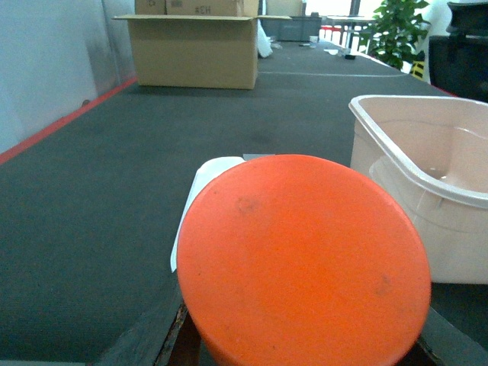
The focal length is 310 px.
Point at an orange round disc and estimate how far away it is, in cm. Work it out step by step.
Location: (303, 267)
Endpoints: (178, 260), (426, 260)
Apparent size = 426 - 178 = 248 px
True size ~ 5.1 cm
Distance = focal length * true size / apparent size = 310 * 5.1 / 248 = 6.4 cm
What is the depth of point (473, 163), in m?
0.508
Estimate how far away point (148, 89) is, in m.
1.152
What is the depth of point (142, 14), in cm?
109.9
